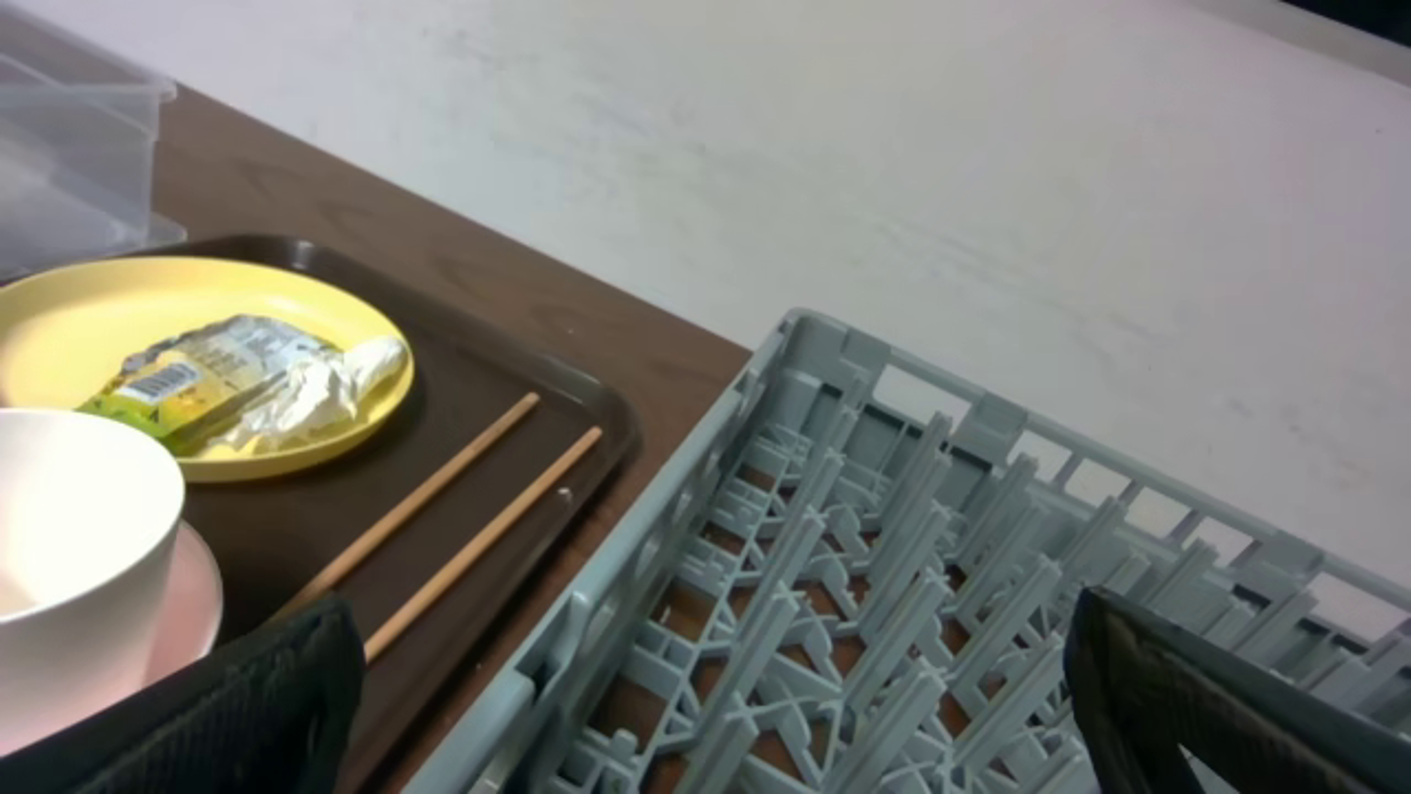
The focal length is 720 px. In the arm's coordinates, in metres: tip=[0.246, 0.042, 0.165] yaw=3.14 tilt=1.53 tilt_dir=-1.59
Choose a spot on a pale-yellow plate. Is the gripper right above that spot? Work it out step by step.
Pale-yellow plate: at (84, 312)
Spot straight below the gripper: below the picture
Error right in the picture ≈ -0.279 m
Error up in the picture ≈ 0.267 m
Picture right, in the arm's axes = (cos(yaw), sin(yaw)) = (cos(3.14), sin(3.14)) = (-1.000, 0.002)
Picture up, in the arm's axes = (-sin(yaw), cos(yaw)) = (-0.002, -1.000)
Move = error right · picture right + error up · picture up = -0.279 · (-1.000, 0.002) + 0.267 · (-0.002, -1.000) = (0.278, -0.268) m
Target = tip + move = (0.246, 0.042) + (0.278, -0.268) = (0.524, -0.226) m
Length of the move = √(0.278² + (-0.268)²) = 0.386 m
Lined up (within 0.02 m)? 0.386 ≥ 0.02, so no
